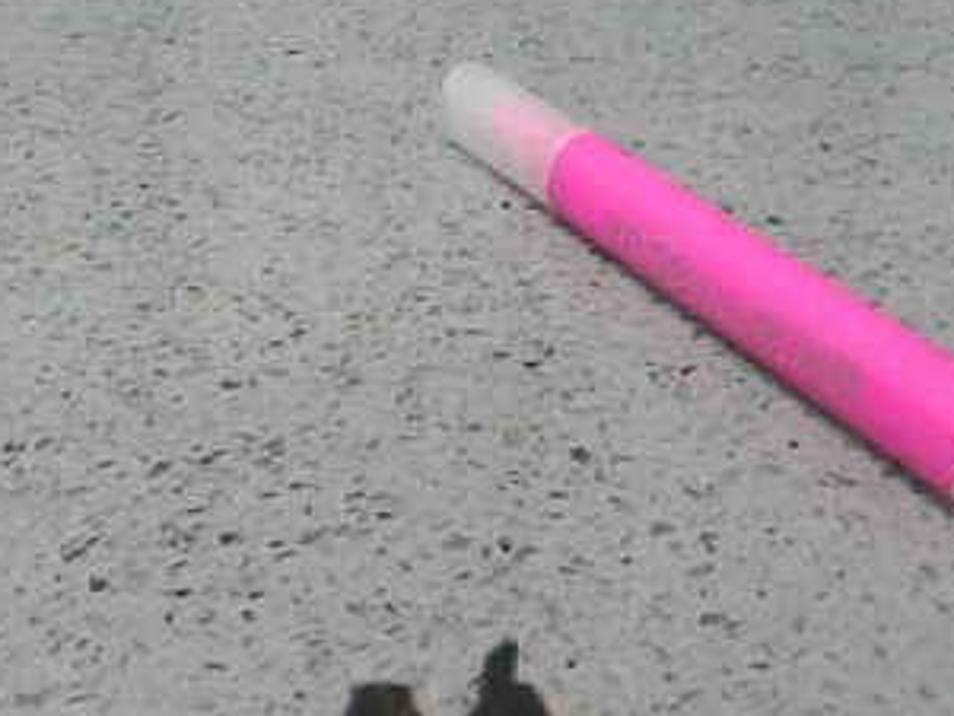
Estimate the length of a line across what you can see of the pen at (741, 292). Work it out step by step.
Actual size ≈ 1.4 cm
Endpoints: (718, 328), (772, 246)
Apparent size = √((772 - 718)² + (328 - 246)²) = 98 px
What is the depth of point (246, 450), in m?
0.22
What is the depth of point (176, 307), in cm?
25.4
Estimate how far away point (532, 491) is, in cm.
21.2
